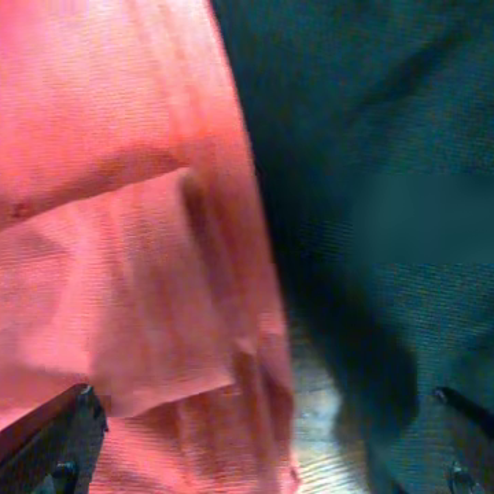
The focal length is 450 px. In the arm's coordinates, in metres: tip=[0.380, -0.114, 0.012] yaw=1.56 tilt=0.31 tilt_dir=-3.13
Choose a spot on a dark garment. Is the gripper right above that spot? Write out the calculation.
Dark garment: pixel (476, 151)
Going straight down, the gripper lands at: (260, 384)
Offset right in the image ≈ 0.046 m
Offset up in the image ≈ 0.056 m
Image right, in the arm's axes = (cos(yaw), sin(yaw)) = (cos(1.56), sin(1.56)) = (0.011, 1.000)
Image up, in the arm's axes = (-sin(yaw), cos(yaw)) = (-1.000, 0.011)
Move = offset right × image right + offset up × image up = 0.046 × (0.011, 1.000) + 0.056 × (-1.000, 0.011) = (-0.055, 0.047) m
Goal = tip + move = (0.380, -0.114) + (-0.055, 0.047) = (0.325, -0.067) m
Length of the move = √((-0.055)² + 0.047²) = 0.072 m
Lined up (within 0.02 m)? 0.072 ≥ 0.02, so no
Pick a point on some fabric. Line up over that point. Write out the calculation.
Fabric: pixel (50, 255)
Going straight down, the gripper lands at: (260, 384)
Offset right in the image ≈ -0.049 m
Offset up in the image ≈ 0.031 m
Image right, in the arm's axes = (cos(yaw), sin(yaw)) = (cos(1.56), sin(1.56)) = (0.011, 1.000)
Image up, in the arm's axes = (-sin(yaw), cos(yaw)) = (-1.000, 0.011)
Move = offset right × image right + offset up × image up = -0.049 × (0.011, 1.000) + 0.031 × (-1.000, 0.011) = (-0.032, -0.049) m
Goal = tip + move = (0.380, -0.114) + (-0.032, -0.049) = (0.348, -0.163) m
Length of the move = √((-0.032)² + (-0.049)²) = 0.059 m
Lined up before moving (within 0.02 m)? 0.059 ≥ 0.02, so no
